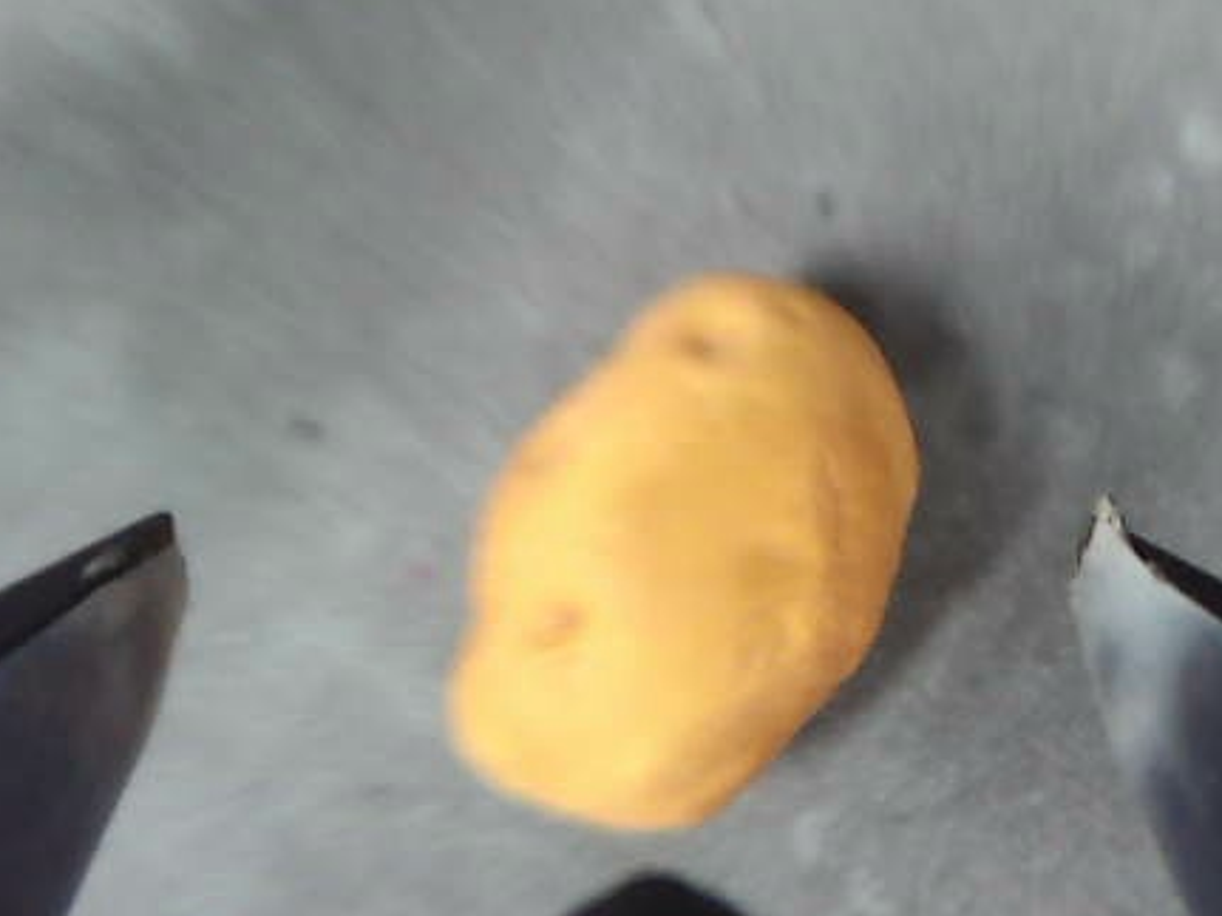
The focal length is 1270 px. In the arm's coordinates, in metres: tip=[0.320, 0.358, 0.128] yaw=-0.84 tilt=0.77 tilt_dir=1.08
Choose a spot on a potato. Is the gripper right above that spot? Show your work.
Potato: pixel (690, 531)
Spot straight below the gripper: (753, 609)
Offset right in the picture ≈ -0.008 m
Offset up in the picture ≈ 0.011 m
Picture right, in the arm's axes = (cos(yaw), sin(yaw)) = (cos(-0.84), sin(-0.84)) = (0.667, -0.745)
Picture up, in the arm's axes = (-sin(yaw), cos(yaw)) = (0.745, 0.667)
Move = offset right * picture right + offset up * picture up = -0.008 * (0.667, -0.745) + 0.011 * (0.745, 0.667) = (0.003, 0.013) m
New position = tip + move = (0.320, 0.358) + (0.003, 0.013) = (0.323, 0.371) m
Distance to move = sqrt(0.003^2 + 0.013^2) = 0.013 m
Lined up (within 0.02 m)? 0.013 < 0.02, so yes
